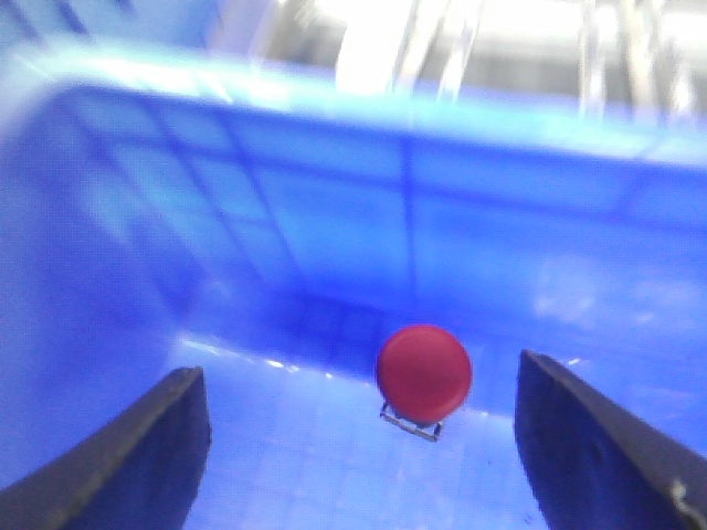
Input: Suppose the picture is shown in a mirror. Does the blue bin at column 246, row 221 then appear on the right?
Output: yes
Input: Does the part of the blue bin at column 246, row 221 lie within pixel columns 0 to width / 2?
Output: yes
